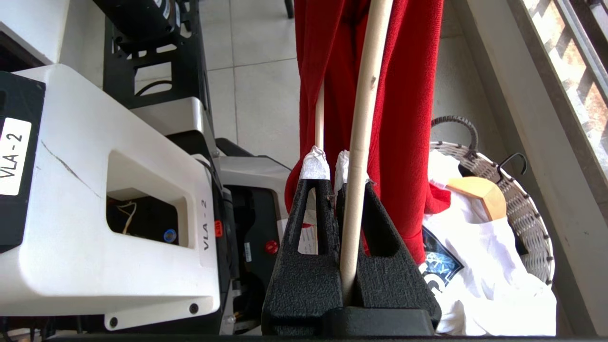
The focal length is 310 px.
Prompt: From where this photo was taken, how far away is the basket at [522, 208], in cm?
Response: 58.8cm.

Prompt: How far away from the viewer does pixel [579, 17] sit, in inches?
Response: 28.7in.

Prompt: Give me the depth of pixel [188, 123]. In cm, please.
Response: 41.4cm.

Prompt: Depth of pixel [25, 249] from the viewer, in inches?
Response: 5.8in.

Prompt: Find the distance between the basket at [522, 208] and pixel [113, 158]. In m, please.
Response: 0.678m.

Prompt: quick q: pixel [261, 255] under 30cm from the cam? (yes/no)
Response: No.

